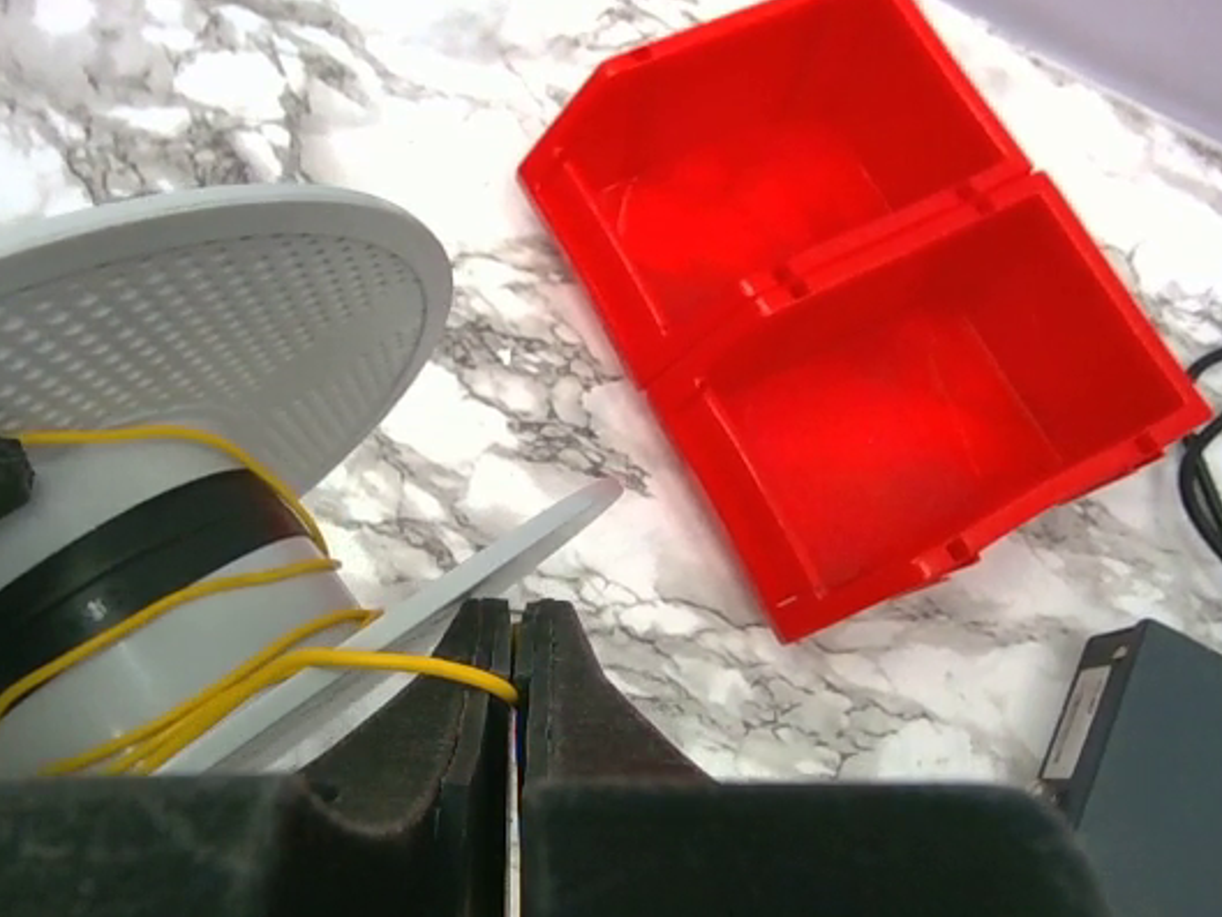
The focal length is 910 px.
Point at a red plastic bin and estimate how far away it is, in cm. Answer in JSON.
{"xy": [869, 324], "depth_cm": 41.9}
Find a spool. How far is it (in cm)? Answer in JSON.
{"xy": [259, 315], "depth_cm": 15.8}
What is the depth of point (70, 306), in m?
0.12
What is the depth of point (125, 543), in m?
0.15
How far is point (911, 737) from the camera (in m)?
0.38
